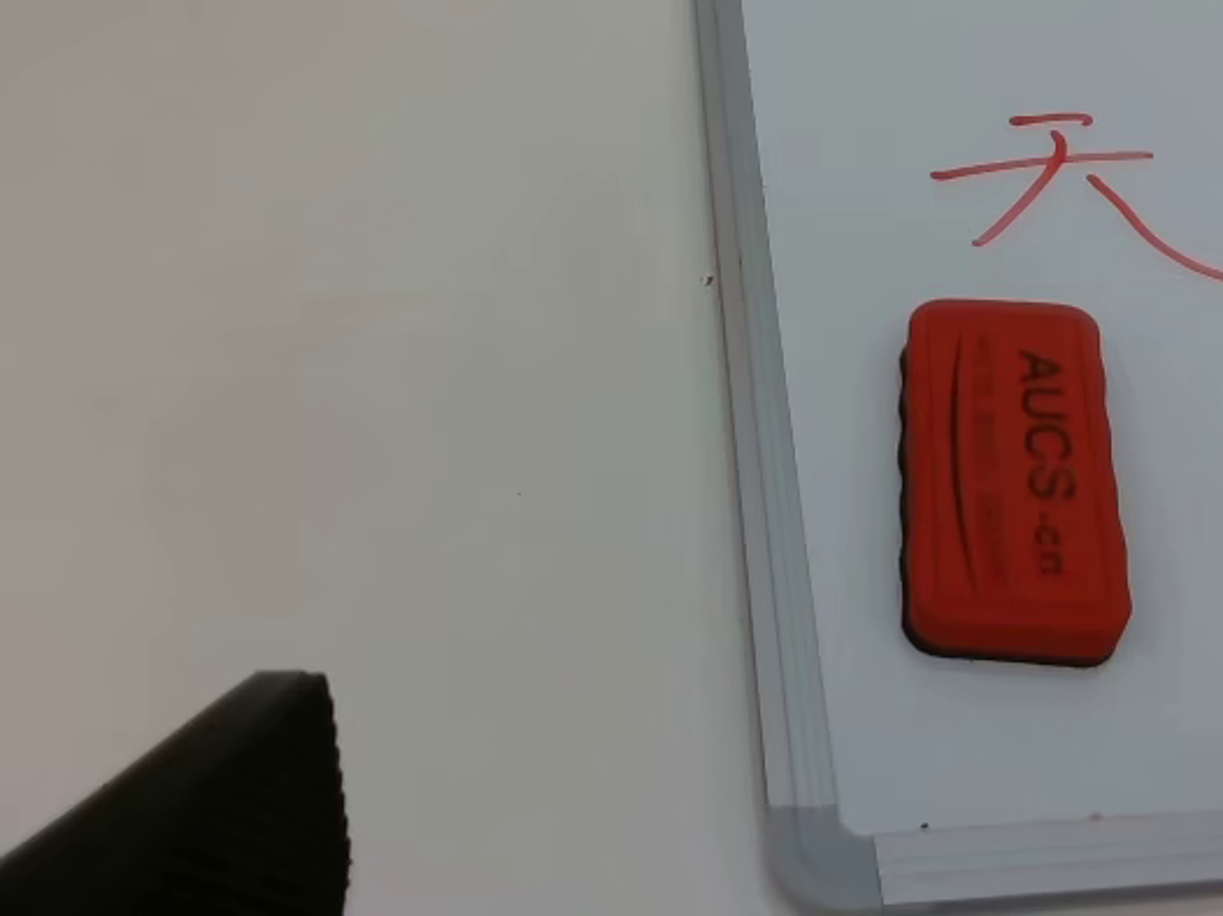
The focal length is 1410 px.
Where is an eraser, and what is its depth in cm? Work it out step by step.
Pixel: (1017, 480)
Opposite edges: (903, 485), (1115, 481)
Apparent size = √((1115 - 903)² + (485 - 481)²) = 212 px
Physical size ≈ 5.9 cm
Depth = focal length × physical size / apparent size = 1410 × 5.9 / 212 = 39.2 cm
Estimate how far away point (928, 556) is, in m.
0.38
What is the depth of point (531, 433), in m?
0.43
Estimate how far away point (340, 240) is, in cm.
47.6
